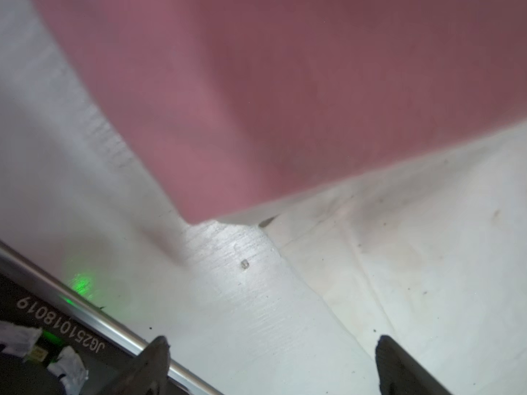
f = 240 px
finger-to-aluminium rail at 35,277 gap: 107 mm
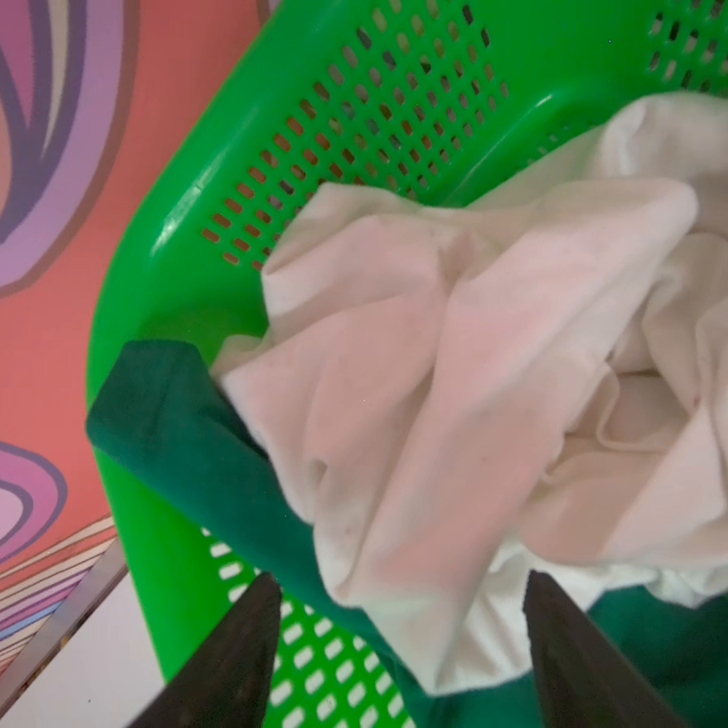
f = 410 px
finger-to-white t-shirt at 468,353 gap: 59 mm
